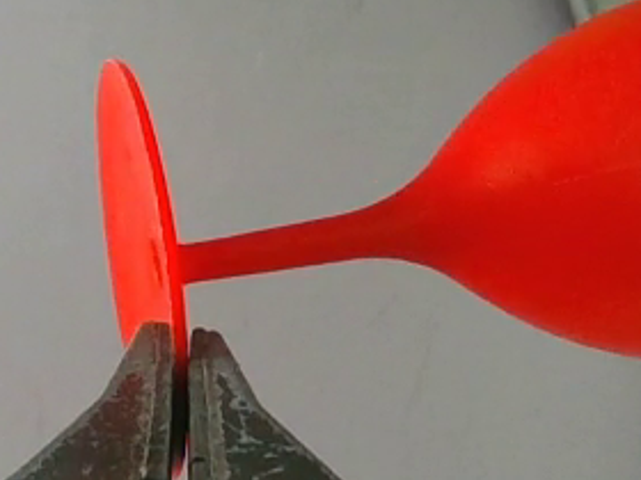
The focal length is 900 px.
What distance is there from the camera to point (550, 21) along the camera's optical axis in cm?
58.5

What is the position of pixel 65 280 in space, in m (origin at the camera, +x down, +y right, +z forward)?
(0.016, -0.101, 0.345)

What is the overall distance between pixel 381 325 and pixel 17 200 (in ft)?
0.599

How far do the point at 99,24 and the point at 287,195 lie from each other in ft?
0.382

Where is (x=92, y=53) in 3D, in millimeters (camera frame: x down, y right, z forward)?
(-82, -100, 382)

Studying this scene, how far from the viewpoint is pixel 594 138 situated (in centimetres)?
16.6

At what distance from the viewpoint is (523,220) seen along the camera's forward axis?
169mm

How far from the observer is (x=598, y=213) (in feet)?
0.546

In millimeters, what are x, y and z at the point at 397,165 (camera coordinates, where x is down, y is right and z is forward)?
(-38, 38, 471)

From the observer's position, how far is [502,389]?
18.45 inches

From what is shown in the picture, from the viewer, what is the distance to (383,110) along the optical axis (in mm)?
476

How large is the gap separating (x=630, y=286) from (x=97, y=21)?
0.286 metres

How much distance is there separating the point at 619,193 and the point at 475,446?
11.90 inches

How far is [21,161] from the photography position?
0.347 metres

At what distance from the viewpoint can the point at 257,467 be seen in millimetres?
87

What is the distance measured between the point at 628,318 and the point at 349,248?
5.5 centimetres

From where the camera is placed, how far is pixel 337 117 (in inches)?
17.95
